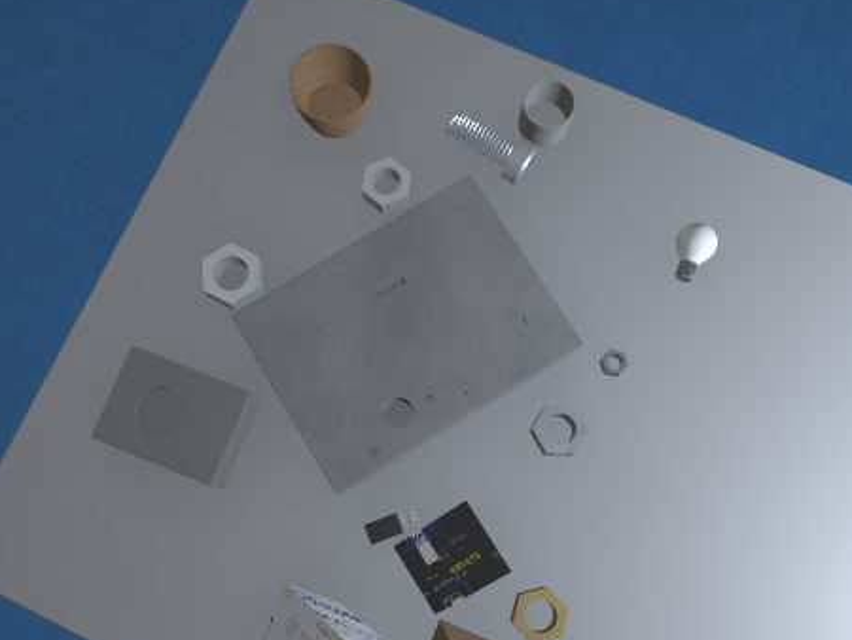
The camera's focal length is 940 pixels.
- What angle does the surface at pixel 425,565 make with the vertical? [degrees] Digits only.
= 56
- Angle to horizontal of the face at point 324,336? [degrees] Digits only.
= 0
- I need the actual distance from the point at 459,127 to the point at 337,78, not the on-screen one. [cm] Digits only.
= 9.8
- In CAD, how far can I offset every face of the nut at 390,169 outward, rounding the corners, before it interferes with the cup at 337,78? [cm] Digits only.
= 2.9
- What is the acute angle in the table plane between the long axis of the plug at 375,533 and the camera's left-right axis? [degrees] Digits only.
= 22
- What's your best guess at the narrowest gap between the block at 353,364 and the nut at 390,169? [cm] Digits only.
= 1.1
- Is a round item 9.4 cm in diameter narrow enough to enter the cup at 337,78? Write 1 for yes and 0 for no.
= 0
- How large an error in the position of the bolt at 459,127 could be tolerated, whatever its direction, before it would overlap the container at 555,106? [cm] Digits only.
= 0.6
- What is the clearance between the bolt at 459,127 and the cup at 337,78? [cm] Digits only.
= 5.7
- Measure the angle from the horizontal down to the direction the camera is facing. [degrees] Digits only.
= 77
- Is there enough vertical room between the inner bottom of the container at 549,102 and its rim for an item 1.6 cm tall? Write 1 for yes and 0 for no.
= 1
